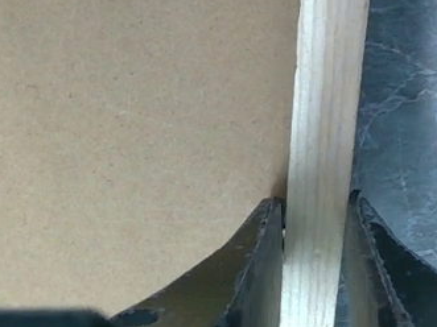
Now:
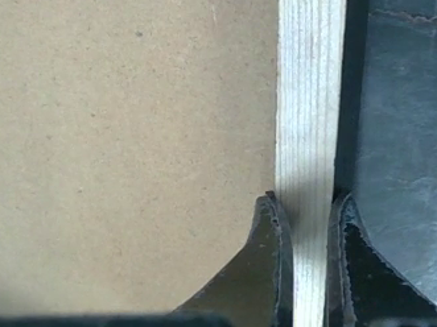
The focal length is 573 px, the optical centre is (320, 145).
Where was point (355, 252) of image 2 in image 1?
on the gripper
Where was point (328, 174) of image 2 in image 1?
moved
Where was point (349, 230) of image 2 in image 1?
on the gripper
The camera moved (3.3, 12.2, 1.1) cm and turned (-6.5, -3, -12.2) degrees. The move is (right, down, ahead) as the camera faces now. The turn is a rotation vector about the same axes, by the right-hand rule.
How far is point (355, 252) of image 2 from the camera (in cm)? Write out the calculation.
In image 1: it moves with the camera, so can't triangulate
Depth by eye: about 10.3 cm
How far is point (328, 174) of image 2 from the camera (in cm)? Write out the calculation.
In image 1: it moved, so can't triangulate
Depth by eye: about 13.3 cm
